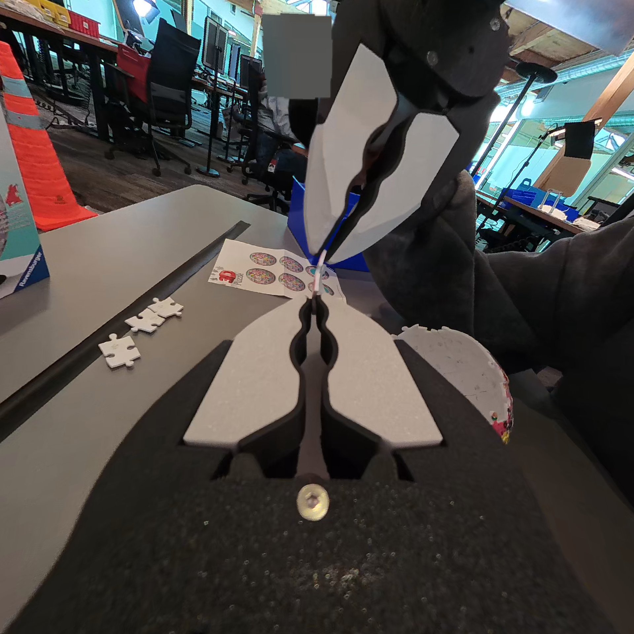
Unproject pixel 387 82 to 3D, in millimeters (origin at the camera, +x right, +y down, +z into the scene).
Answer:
(33, -108, 123)

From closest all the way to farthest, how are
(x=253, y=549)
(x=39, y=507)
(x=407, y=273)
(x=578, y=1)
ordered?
(x=253, y=549)
(x=39, y=507)
(x=407, y=273)
(x=578, y=1)

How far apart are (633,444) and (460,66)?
16.65 inches

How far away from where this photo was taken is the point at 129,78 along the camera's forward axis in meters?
2.012

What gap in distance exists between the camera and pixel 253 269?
1.407ft

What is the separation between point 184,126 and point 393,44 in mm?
3204

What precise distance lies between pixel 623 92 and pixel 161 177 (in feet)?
15.937

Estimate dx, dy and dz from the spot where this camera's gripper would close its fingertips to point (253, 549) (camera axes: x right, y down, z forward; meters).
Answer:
(-0.009, 0.048, -0.100)

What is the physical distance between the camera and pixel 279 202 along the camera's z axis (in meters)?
2.470

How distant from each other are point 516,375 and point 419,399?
0.474 meters

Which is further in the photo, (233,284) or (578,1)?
(578,1)

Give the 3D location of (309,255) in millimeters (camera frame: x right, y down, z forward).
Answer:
(-14, -118, 510)

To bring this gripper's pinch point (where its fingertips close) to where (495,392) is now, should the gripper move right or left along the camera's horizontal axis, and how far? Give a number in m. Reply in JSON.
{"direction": "right", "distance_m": 0.117}

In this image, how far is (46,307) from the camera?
254mm

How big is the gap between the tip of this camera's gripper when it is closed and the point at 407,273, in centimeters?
19.8

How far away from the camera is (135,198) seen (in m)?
1.928

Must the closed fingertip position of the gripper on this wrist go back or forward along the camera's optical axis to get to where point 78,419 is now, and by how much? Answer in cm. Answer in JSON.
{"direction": "forward", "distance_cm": 4.9}

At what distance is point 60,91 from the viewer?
3302mm

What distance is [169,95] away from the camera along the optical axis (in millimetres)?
2241

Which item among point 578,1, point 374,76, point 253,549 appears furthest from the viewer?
point 578,1

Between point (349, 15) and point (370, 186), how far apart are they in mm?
69

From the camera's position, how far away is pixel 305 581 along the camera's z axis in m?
0.040

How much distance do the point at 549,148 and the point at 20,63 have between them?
716.8 centimetres

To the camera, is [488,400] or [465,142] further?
[488,400]

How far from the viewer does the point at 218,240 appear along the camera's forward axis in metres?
0.464

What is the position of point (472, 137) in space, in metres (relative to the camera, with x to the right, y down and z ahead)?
(0.080, -0.092, 0.137)
